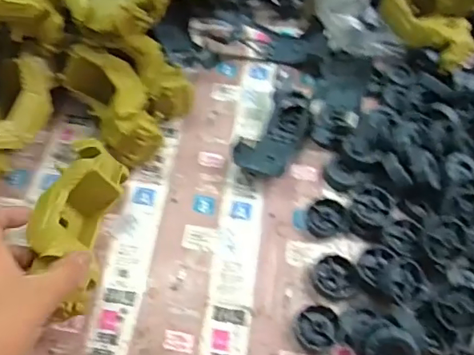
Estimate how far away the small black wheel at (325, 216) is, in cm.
48.6
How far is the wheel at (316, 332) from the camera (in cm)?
42.9
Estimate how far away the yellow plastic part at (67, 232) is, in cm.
44.8
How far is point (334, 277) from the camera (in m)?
0.445
